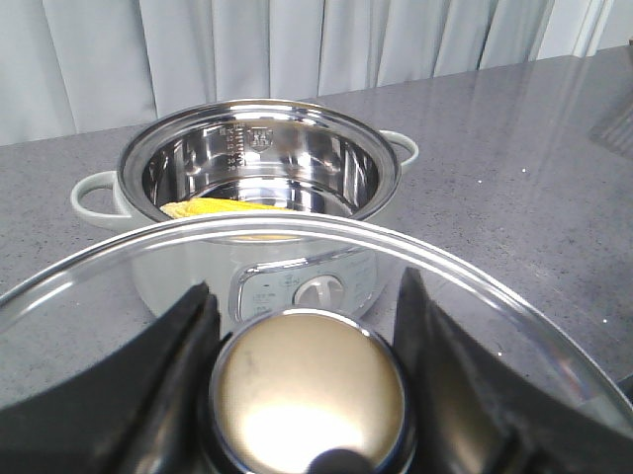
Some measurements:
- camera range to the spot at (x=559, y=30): 107.8 centimeters
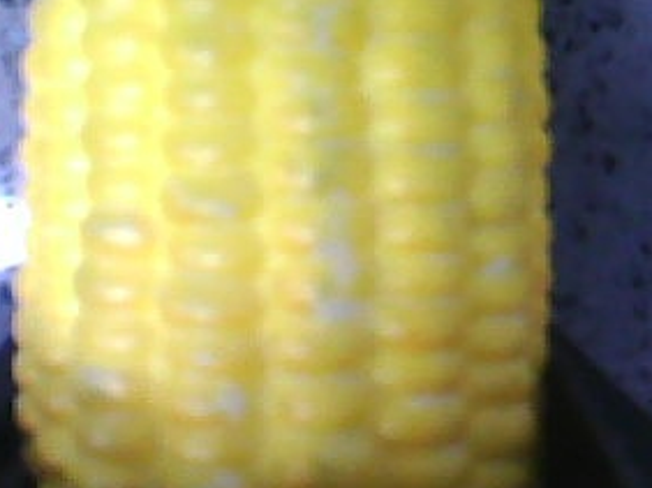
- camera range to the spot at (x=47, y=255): 8.7 centimeters
